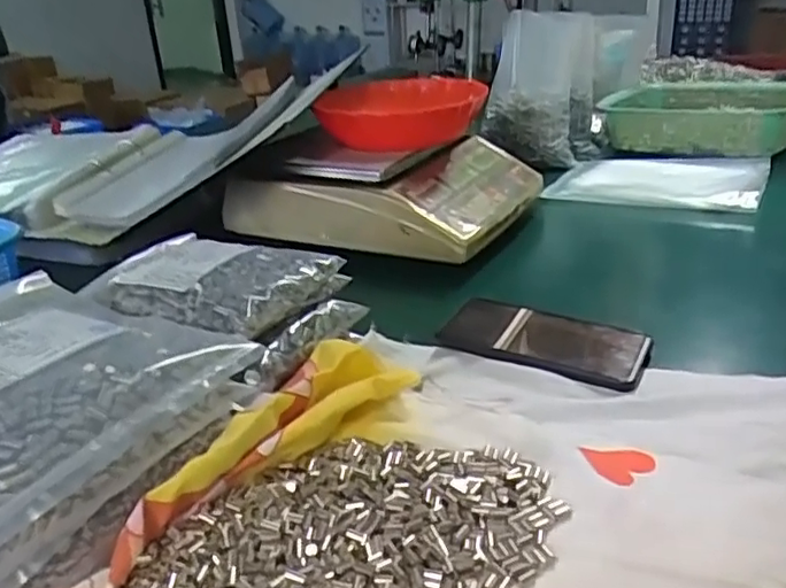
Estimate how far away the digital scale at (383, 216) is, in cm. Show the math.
Edges: (226, 188), (534, 202)
Actual size parallel to the image plane ~ 38.5 cm
Size in pixels = sqrt((534 - 226)**2 + (202 - 188)**2) = 308 px
Focal length ~ 700 px
Distance from the camera = focal length * actual size / size in pixels = 700 * 38.5 / 308 = 87.5 cm
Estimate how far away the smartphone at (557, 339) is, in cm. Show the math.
Edges: (451, 318), (646, 365)
Actual size parallel to the image plane ~ 16.6 cm
Size in pixels = sqrt((646 - 451)**2 + (365 - 318)**2) = 201 px
Distance from the camera = focal length * actual size / size in pixels = 700 * 16.6 / 201 = 57.8 cm
